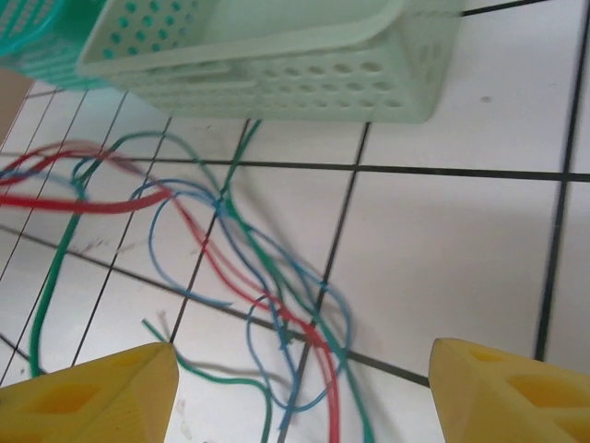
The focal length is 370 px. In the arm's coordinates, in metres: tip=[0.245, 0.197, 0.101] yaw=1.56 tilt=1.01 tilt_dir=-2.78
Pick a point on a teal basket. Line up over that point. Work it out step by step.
Teal basket: at (43, 32)
Going straight down, the gripper lands at: (403, 374)
Gap right in the picture ≈ -0.205 m
Gap up in the picture ≈ 0.241 m
Picture right, in the arm's axes = (cos(yaw), sin(yaw)) = (cos(1.56), sin(1.56)) = (0.011, 1.000)
Picture up, in the arm's axes = (-sin(yaw), cos(yaw)) = (-1.000, 0.011)
Move = gap right * picture right + gap up * picture up = -0.205 * (0.011, 1.000) + 0.241 * (-1.000, 0.011) = (-0.243, -0.202) m
Goal = tip + move = (0.245, 0.197) + (-0.243, -0.202) = (0.002, -0.005) m
Distance to move = sqrt((-0.243)^2 + (-0.202)^2) = 0.316 m
Lined up already (within 0.02 m)? 0.316 >= 0.02, so no
